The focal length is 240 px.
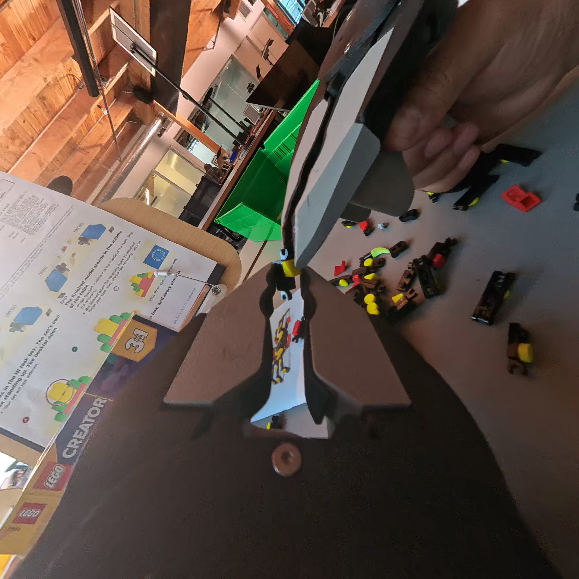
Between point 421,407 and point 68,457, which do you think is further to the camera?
point 68,457

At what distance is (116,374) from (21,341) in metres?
0.191

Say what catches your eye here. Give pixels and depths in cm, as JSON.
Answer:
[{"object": "small black-and-yellow brick assembly", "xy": [288, 272], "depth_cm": 12.4}, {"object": "green bin", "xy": [260, 194], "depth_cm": 59.5}, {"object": "sheet", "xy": [94, 282], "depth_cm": 32.9}]

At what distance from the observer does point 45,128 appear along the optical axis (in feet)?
13.293

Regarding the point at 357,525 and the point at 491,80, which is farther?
the point at 491,80

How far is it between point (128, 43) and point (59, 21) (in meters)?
2.962

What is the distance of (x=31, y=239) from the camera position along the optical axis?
1.136 feet

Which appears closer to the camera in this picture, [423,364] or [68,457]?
[423,364]

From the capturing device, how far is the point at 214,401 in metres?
0.064

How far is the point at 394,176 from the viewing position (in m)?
0.124

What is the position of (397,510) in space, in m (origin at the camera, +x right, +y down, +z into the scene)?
(0.019, 0.039, 0.043)

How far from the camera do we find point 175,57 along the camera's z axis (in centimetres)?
443.2

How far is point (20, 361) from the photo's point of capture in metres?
0.296

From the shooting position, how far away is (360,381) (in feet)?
0.229

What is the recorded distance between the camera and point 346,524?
1.64 inches

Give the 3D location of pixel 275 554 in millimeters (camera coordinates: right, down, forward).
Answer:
(-2, 42, 39)

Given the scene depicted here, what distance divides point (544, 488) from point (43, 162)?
244.66 inches
